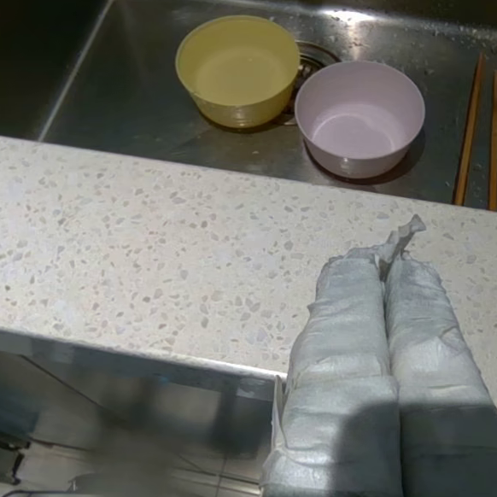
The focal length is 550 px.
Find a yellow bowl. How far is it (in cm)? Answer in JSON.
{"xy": [236, 61], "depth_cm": 55.9}
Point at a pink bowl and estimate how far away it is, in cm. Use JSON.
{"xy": [358, 102], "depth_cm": 54.6}
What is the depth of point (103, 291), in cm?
24.7
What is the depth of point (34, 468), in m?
1.02
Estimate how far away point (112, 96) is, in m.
0.58
